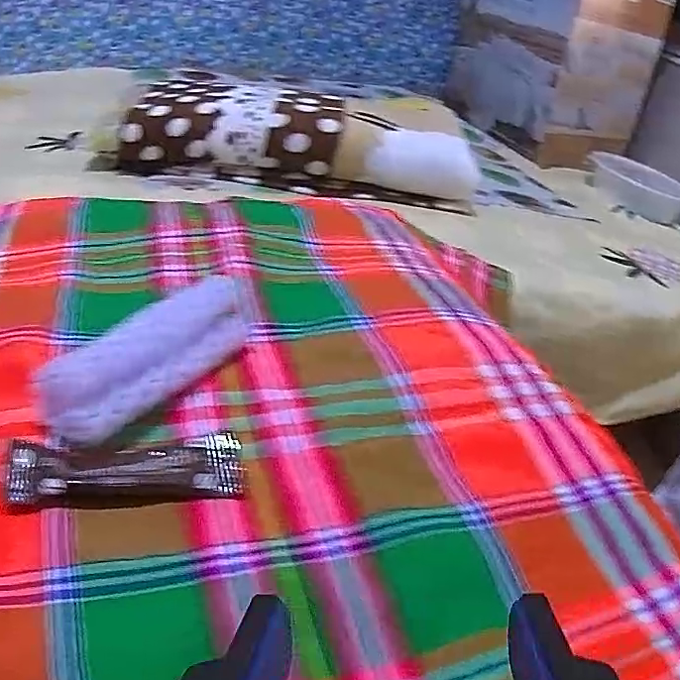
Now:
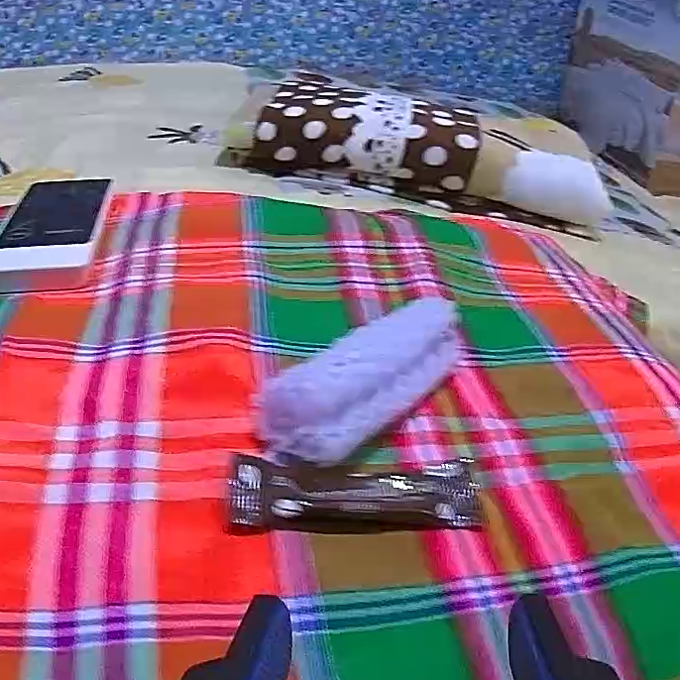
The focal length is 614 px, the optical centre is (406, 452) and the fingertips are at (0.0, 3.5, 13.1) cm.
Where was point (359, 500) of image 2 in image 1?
[120, 475]
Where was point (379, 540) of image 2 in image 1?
[140, 513]
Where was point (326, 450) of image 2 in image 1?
[90, 430]
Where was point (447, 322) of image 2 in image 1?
[231, 299]
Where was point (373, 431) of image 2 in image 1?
[142, 409]
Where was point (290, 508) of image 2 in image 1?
[56, 486]
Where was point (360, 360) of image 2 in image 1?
[129, 342]
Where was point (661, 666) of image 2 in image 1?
[433, 630]
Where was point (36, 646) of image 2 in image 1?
out of view
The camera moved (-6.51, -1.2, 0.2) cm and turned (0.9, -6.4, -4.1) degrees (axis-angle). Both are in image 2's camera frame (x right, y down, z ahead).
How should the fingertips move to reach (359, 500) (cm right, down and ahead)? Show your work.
In image 1: (120, 475)
Lens distortion: too large to triangulate
Depth by eye ~ 21.6 cm
Right of the camera = (x - centre x) * depth / focal length = (359 - 406) * 21.6 / 614 = -1.7 cm
Down from the camera = (y - centre y) * depth / focal length = (500 - 452) * 21.6 / 614 = 1.7 cm
Offset = (right, down, depth) - fingertips = (-1.7, 1.7, 21.6) - (0.0, 3.5, 13.1) = (-1.7, -1.8, 8.5) cm
Between the fingers? no
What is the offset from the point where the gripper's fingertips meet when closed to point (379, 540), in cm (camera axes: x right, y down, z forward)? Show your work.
In image 1: (140, 513)
Lens distortion: too large to triangulate
Depth by eye ~ 21.5 cm
Right of the camera = (x - centre x) * depth / focal length = (379 - 406) * 21.5 / 614 = -0.9 cm
Down from the camera = (y - centre y) * depth / focal length = (540 - 452) * 21.5 / 614 = 3.1 cm
Offset = (right, down, depth) - fingertips = (-0.9, 3.1, 21.5) - (0.0, 3.5, 13.1) = (-0.9, -0.4, 8.4) cm
Between the fingers? no
